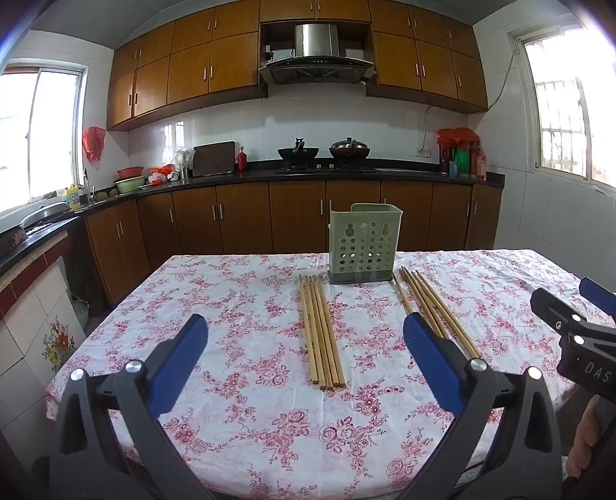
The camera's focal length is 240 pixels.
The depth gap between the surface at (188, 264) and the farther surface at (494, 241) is 108.5 cm.
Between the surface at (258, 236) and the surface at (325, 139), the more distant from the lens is the surface at (325, 139).
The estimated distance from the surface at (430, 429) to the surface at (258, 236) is 158.1 cm.
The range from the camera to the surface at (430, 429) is 16.2 cm.
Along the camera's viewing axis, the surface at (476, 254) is 55.8 cm out.
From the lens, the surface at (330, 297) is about 40.6 cm away.
